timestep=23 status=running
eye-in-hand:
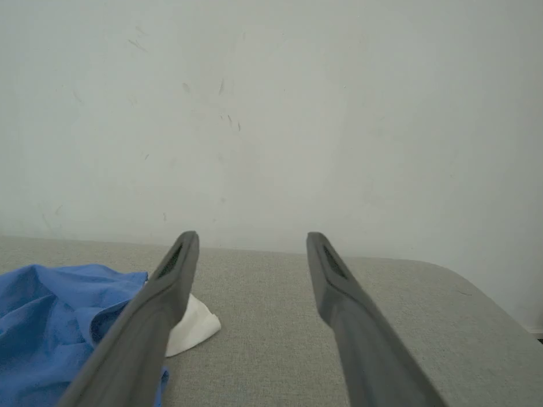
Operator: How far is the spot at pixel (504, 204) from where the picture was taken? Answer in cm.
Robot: The spot at pixel (504, 204) appears at a camera distance of 62 centimetres.
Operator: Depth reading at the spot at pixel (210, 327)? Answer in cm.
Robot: In camera coordinates, the spot at pixel (210, 327) has a depth of 29 centimetres.
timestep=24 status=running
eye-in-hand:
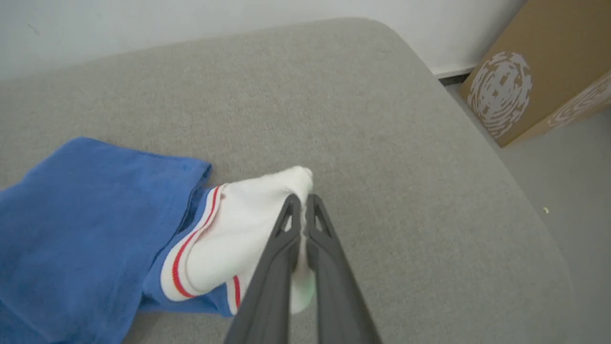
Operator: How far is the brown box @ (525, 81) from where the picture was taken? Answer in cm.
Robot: Judging by eye, the brown box @ (525, 81) is 55 centimetres from the camera.
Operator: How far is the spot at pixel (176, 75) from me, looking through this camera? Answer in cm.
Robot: The distance from the camera to the spot at pixel (176, 75) is 29 centimetres.
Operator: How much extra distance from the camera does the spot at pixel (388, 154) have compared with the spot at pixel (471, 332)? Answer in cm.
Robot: Taking the spot at pixel (471, 332) as the reference, the spot at pixel (388, 154) is farther away by 7 centimetres.
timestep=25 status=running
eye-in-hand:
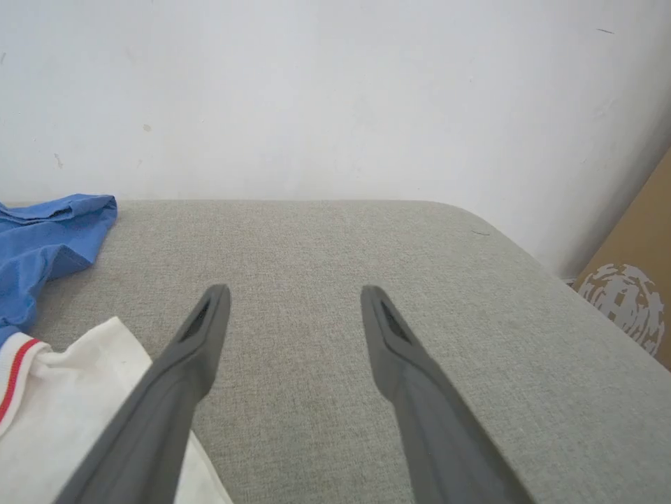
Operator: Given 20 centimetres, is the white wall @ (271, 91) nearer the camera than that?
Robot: nope
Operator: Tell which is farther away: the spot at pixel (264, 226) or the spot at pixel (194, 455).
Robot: From the camera's viewpoint, the farther of the spot at pixel (264, 226) and the spot at pixel (194, 455) is the spot at pixel (264, 226).
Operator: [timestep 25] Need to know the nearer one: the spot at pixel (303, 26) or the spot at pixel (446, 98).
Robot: Between the spot at pixel (303, 26) and the spot at pixel (446, 98), the one closer to the camera is the spot at pixel (303, 26).
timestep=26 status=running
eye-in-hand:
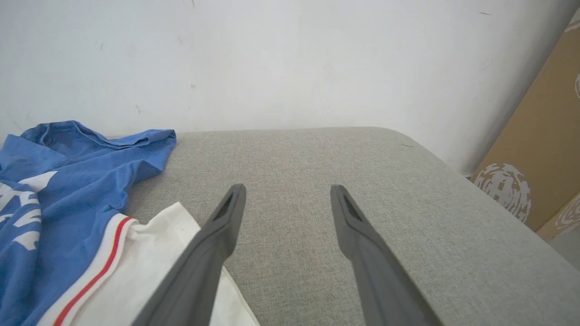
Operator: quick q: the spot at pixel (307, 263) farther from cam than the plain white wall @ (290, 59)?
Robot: nope
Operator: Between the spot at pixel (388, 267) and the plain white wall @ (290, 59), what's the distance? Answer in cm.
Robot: The plain white wall @ (290, 59) lies at a distance from the spot at pixel (388, 267) of about 49 centimetres.
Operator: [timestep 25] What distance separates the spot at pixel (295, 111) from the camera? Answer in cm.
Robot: In camera coordinates, the spot at pixel (295, 111) has a depth of 48 centimetres.
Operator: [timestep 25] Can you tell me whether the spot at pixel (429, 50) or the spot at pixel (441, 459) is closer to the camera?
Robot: Between the spot at pixel (441, 459) and the spot at pixel (429, 50), the nearer to the camera turns out to be the spot at pixel (441, 459).
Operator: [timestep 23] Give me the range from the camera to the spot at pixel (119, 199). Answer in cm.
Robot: The estimated depth of the spot at pixel (119, 199) from the camera is 57 centimetres.
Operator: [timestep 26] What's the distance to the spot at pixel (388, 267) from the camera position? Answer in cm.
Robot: The camera is separated from the spot at pixel (388, 267) by 6 centimetres.
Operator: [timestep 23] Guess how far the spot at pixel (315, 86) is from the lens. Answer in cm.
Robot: The z-distance from the camera to the spot at pixel (315, 86) is 52 centimetres.
